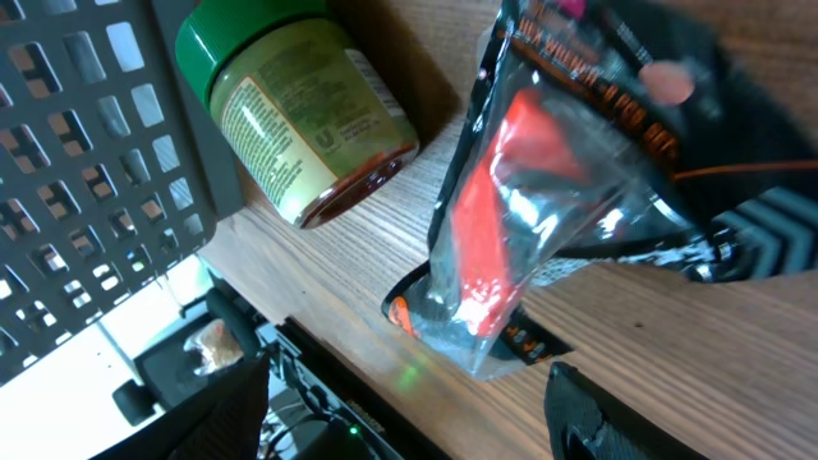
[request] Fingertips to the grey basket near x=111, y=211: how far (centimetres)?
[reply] 26.6
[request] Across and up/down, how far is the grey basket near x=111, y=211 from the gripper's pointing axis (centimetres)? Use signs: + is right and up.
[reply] (-19.5, -3.1)
